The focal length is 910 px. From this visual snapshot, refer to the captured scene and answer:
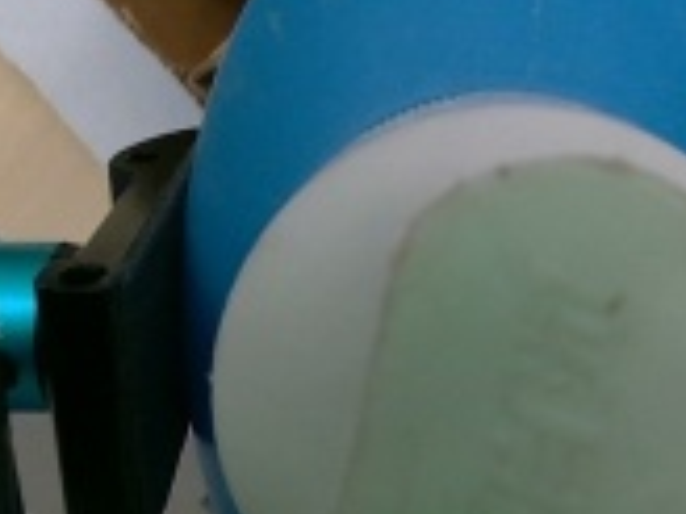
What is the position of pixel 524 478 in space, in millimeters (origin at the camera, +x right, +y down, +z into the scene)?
(13, 15, 64)

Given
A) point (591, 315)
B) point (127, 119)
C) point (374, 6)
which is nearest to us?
point (591, 315)

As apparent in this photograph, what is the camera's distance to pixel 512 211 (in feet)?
0.199

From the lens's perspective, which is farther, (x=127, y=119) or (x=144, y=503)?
(x=127, y=119)

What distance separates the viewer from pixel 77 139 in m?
0.478

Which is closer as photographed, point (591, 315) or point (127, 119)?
point (591, 315)

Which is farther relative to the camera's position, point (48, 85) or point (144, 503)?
point (48, 85)

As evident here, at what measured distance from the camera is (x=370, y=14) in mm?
84

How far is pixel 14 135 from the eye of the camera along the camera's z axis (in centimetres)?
48.5

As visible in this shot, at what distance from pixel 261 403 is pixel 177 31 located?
0.236 metres

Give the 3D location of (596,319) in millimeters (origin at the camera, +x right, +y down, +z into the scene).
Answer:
(17, 4, 61)

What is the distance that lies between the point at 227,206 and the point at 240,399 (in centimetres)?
2.6

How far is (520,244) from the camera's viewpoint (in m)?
0.061

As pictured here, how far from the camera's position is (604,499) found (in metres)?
0.064

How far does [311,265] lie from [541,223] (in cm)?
1.7

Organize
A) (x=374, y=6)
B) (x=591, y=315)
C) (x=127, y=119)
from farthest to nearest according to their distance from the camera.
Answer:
(x=127, y=119) > (x=374, y=6) > (x=591, y=315)

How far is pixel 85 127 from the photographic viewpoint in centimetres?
46.3

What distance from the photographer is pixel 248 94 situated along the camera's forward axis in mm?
89

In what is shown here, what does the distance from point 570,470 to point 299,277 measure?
2.3 cm

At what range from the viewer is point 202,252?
0.092 meters

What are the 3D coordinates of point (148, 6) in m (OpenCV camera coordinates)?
(-0.060, -0.078, 0.279)
